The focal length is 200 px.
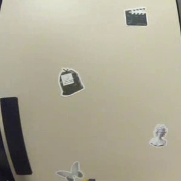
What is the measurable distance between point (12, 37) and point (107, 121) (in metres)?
0.228

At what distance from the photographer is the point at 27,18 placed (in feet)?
1.016

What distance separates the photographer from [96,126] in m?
0.327

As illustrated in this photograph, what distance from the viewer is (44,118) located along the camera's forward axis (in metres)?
0.316

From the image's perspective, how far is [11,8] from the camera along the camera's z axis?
30.3 cm

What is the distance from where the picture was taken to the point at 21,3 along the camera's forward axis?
0.306 meters

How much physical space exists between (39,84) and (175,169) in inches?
12.36

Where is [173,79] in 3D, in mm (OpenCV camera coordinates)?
(151, -24, 336)

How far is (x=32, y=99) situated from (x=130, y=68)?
177 mm

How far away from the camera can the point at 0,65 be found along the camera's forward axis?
30.2 centimetres

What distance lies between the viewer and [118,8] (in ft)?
1.083

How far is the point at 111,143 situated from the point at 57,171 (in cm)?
11.3

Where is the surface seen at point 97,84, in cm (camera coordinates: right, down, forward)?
(1.2, -1.2, 32.8)

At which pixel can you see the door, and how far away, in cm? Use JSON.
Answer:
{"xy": [99, 112], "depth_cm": 32.8}

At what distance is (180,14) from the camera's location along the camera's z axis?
0.336 meters
